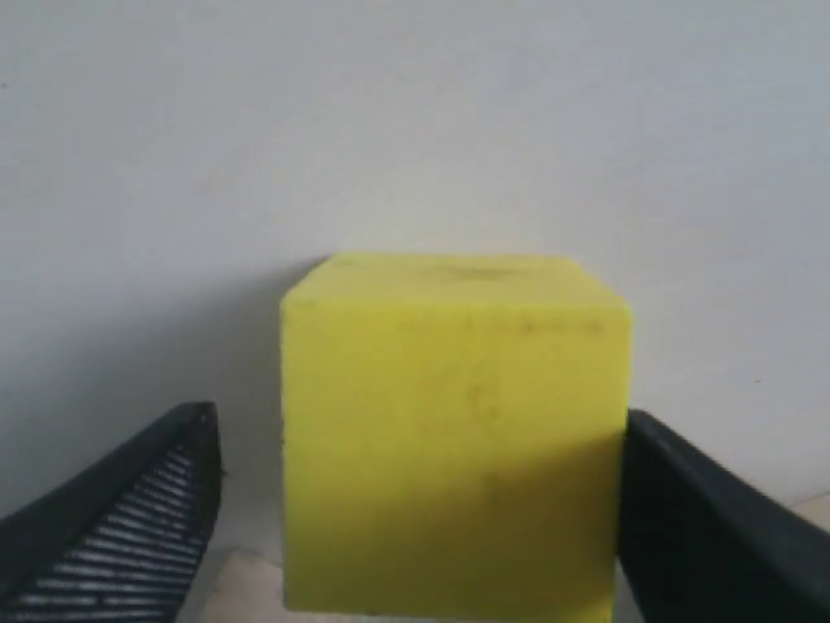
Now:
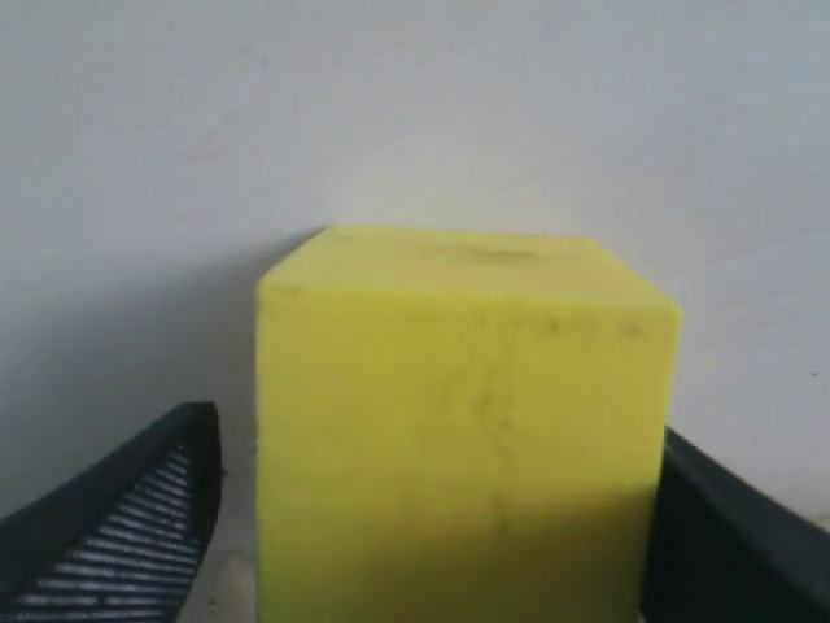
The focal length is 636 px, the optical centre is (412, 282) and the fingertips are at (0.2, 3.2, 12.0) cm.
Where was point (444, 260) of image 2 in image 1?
[438, 277]
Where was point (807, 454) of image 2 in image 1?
[759, 451]
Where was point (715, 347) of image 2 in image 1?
[672, 355]
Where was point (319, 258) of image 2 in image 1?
[325, 278]
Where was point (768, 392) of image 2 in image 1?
[720, 396]
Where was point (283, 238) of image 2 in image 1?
[288, 264]
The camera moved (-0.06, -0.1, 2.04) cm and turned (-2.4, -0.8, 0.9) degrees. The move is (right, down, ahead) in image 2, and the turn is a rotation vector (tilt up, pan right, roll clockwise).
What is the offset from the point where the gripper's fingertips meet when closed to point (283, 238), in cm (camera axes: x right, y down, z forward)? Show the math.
Same point in image 1: (288, 264)
Lens distortion: small
With the camera's turn undone = (288, 264) rotated by (2.4, 0.8, -0.9) degrees = (296, 239)
Shift in x = 296 - 283 = 13 px
Pixels from centre = 296 - 412 = -116 px
Depth = (focal length * move right - pixels from centre * move ahead) / shift = (636 * (-0.06) - (-116) * 2.04) / 13 = (-38.16 - (-236.64)) / 13 = 198.48 / 13 = 15.3 cm
Right of the camera = (x - centre x) * depth / focal length = (283 - 412) * 15.3 / 636 = -3.1 cm
Down from the camera = (y - centre y) * depth / focal length = (238 - 282) * 15.3 / 636 = -1.1 cm
Offset = (right, down, depth) - fingertips = (-3.1, -1.1, 15.3) - (0.2, 3.2, 12.0) = (-3.3, -4.3, 3.3) cm
Between the fingers? no
